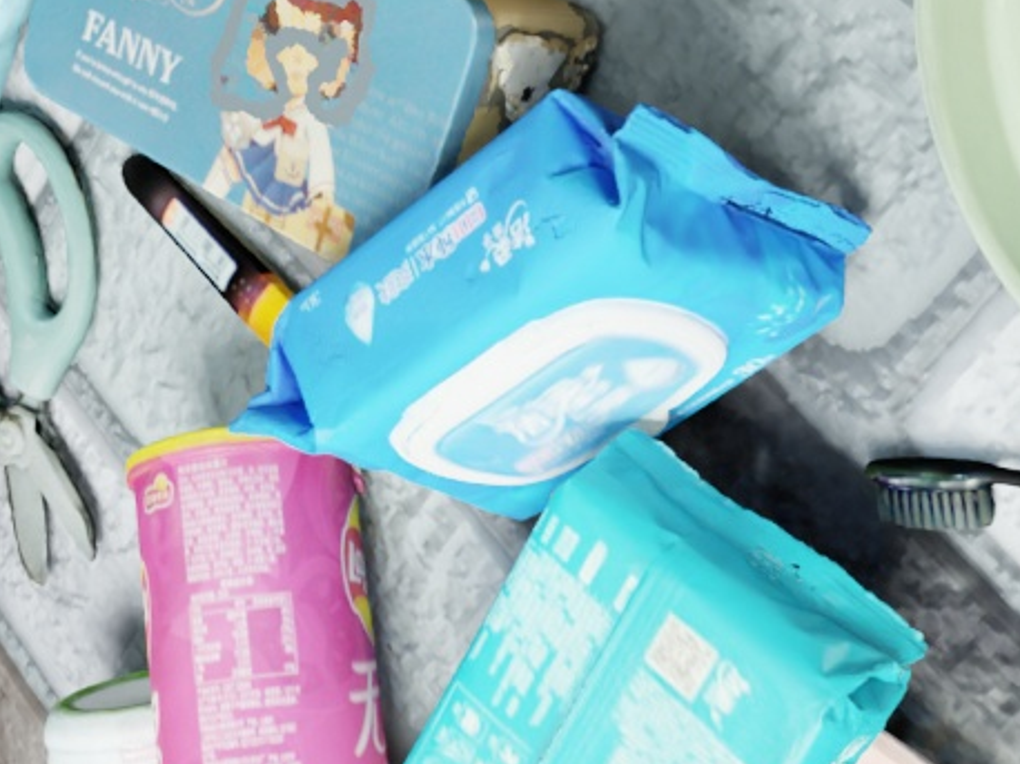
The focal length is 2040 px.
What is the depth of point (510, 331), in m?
0.502
